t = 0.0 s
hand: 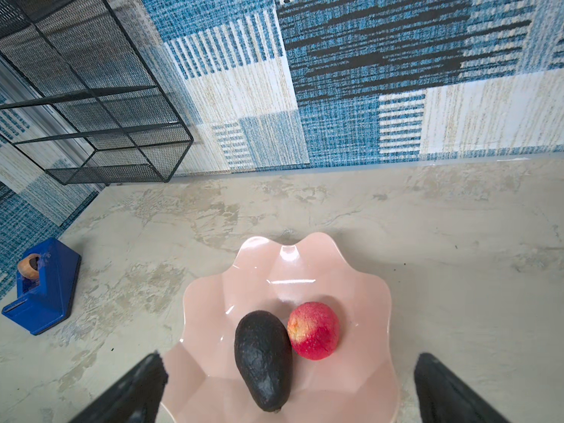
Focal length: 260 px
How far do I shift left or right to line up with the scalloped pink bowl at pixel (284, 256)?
0.011 m to the left
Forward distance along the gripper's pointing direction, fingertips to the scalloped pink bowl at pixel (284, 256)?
around 0.240 m
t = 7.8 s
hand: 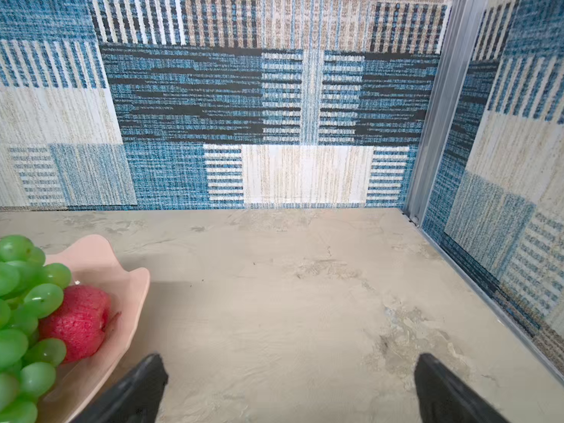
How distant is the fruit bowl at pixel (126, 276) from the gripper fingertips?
around 0.222 m
